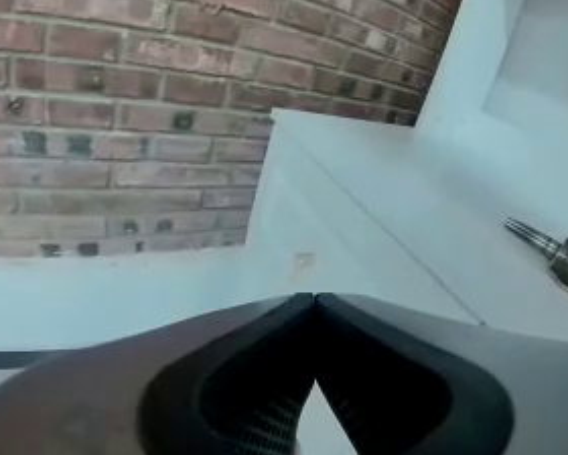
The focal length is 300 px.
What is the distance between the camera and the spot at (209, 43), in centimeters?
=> 44.2 cm
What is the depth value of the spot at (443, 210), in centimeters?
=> 30.8 cm
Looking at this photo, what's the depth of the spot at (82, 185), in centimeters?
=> 51.4 cm
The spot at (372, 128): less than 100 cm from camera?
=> Yes
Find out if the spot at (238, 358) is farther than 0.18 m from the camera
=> No
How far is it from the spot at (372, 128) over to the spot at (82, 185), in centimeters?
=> 54.1 cm
